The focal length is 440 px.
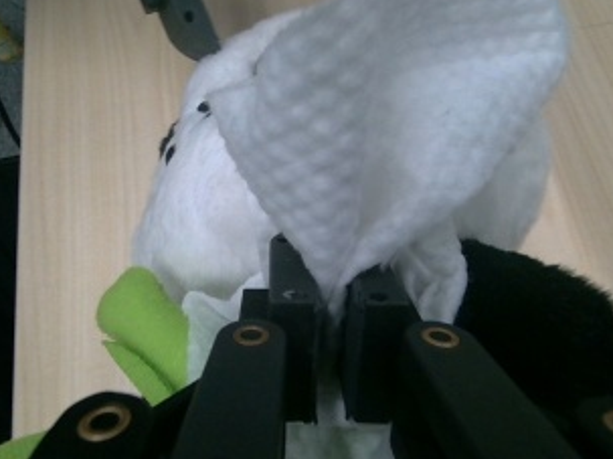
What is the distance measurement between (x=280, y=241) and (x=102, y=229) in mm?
142

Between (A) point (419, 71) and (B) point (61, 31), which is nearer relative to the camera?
(A) point (419, 71)

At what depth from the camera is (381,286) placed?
8.3cm

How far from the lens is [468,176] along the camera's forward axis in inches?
3.42

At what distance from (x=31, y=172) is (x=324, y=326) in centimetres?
20.0

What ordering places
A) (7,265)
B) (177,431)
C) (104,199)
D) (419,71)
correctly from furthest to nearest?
(7,265) > (104,199) > (419,71) > (177,431)

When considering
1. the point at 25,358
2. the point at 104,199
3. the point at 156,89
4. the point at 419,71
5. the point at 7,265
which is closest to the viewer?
the point at 419,71

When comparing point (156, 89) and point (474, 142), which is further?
point (156, 89)

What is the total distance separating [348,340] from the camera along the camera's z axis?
0.08 m

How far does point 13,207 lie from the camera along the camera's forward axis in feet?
1.05

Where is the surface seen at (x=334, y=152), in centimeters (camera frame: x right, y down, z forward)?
(0.5, -1.4, 7.8)

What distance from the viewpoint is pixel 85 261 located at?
203mm

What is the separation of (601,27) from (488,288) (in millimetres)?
240

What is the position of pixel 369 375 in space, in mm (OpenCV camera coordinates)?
(11, 26, 78)

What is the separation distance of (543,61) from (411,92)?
0.96 inches

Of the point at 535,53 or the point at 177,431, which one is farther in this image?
the point at 535,53

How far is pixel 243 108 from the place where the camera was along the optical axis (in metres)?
0.08

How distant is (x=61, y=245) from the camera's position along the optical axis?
0.21 meters

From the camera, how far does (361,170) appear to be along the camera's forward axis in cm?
8.3

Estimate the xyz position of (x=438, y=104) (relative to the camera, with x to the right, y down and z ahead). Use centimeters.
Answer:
(2.5, -2.4, 8.5)

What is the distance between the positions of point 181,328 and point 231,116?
0.185ft

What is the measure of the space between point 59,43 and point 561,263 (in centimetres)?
29.2

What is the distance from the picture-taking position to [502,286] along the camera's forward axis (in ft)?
0.33
